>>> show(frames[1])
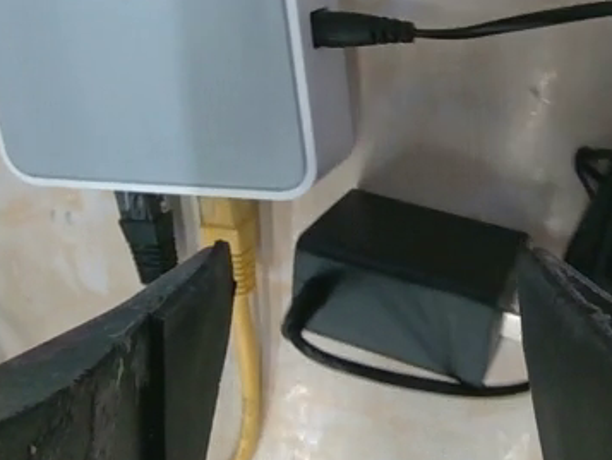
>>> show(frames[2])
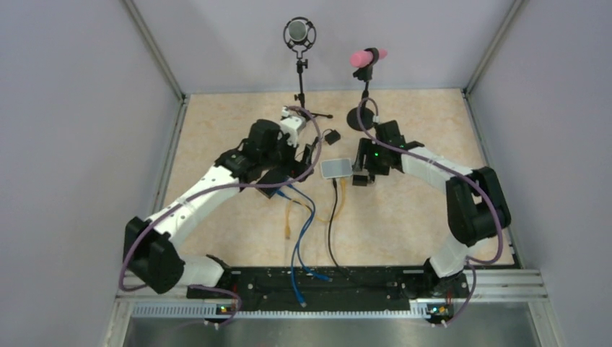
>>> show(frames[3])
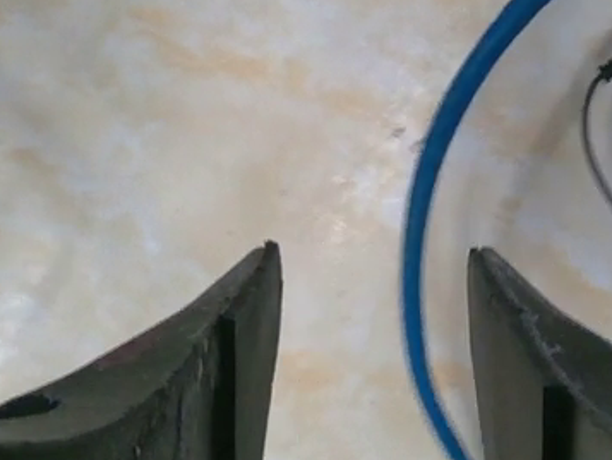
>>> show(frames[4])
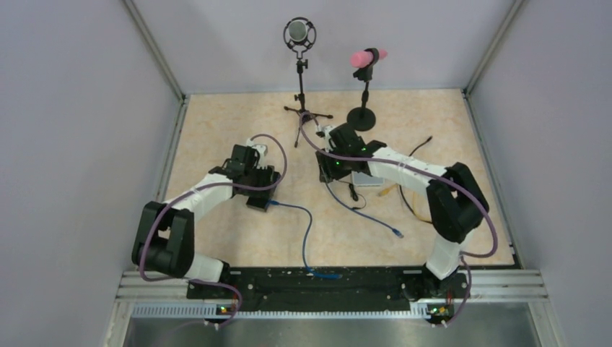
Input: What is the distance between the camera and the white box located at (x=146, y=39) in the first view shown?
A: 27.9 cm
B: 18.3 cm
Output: B
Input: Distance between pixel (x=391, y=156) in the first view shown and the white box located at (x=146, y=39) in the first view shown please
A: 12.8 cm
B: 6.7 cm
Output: B
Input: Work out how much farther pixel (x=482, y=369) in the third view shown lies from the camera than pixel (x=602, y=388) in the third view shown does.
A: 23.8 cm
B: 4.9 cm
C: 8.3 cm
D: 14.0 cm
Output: B
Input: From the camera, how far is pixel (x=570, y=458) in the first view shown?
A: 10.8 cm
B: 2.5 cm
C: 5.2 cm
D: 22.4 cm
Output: A
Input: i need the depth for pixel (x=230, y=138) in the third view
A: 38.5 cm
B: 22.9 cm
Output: B
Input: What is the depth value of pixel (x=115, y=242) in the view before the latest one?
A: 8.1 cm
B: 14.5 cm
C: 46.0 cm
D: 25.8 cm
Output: D
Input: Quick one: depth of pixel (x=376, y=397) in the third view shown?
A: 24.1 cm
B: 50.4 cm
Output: A
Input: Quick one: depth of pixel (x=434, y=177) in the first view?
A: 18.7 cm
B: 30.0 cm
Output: A
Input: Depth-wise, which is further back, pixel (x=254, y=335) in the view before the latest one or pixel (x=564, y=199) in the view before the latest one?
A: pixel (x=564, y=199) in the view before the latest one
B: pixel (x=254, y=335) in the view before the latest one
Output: A
